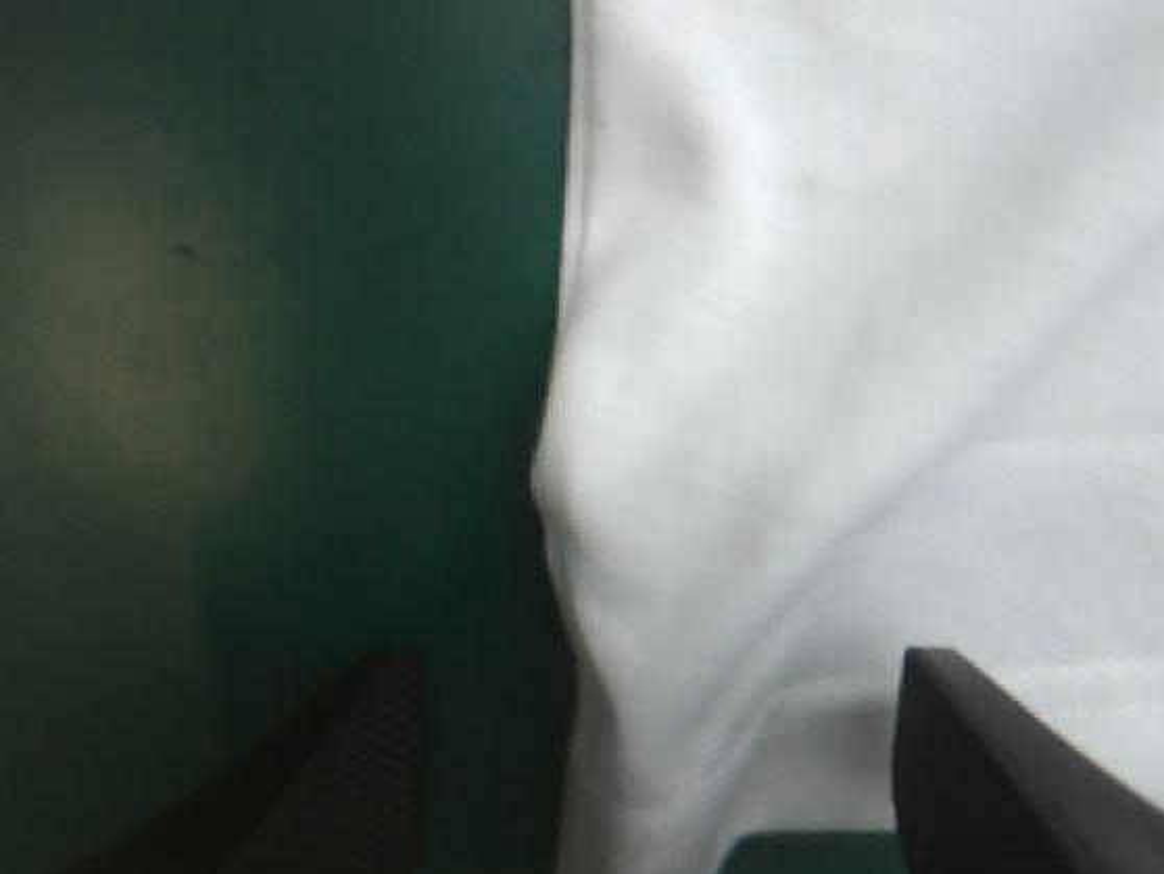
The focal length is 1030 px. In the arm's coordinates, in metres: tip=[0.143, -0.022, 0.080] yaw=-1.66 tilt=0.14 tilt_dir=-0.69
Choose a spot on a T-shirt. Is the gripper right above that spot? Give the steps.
T-shirt: pixel (948, 332)
Where the gripper would land: (672, 720)
Offset right in the picture ≈ 0.033 m
Offset up in the picture ≈ 0.043 m
Picture right, in the arm's axes = (cos(yaw), sin(yaw)) = (cos(-1.66), sin(-1.66)) = (-0.089, -0.996)
Picture up, in the arm's axes = (-sin(yaw), cos(yaw)) = (0.996, -0.089)
Move = offset right · picture right + offset up · picture up = 0.033 · (-0.089, -0.996) + 0.043 · (0.996, -0.089) = (0.040, -0.037) m
Target = tip + move = (0.143, -0.022) + (0.040, -0.037) = (0.183, -0.059) m
Distance to move = √(0.040² + (-0.037)²) = 0.054 m
Lined up (within 0.02 m)? 0.054 ≥ 0.02, so no
